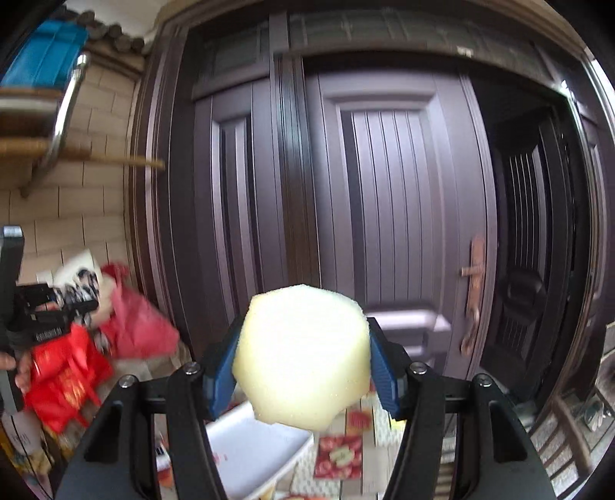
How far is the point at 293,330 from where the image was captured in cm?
9.6

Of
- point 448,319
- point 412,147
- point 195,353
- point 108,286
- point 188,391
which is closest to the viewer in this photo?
point 188,391

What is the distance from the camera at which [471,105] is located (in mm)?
681

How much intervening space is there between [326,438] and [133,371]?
70.3 centimetres

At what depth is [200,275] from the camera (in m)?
1.077

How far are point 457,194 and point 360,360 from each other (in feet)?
3.166

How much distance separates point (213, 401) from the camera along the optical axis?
0.212 ft

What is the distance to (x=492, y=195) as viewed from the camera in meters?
0.742

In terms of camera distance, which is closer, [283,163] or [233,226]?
[283,163]

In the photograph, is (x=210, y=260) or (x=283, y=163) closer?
(x=283, y=163)

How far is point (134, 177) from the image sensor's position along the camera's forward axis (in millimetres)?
847

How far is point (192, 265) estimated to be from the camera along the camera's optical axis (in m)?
1.028

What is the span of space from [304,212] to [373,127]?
464 millimetres

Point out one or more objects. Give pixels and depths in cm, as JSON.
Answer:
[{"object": "pale yellow sponge", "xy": [304, 354], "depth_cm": 9.0}, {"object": "dark brown panelled door", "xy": [384, 215], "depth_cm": 87.5}]

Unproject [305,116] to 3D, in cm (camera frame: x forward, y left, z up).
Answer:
(83.5, -0.1, 58.1)

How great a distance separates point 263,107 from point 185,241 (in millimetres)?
706

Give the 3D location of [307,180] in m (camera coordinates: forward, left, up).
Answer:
(0.850, -0.007, 0.296)

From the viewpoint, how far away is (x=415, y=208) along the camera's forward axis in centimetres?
84.3
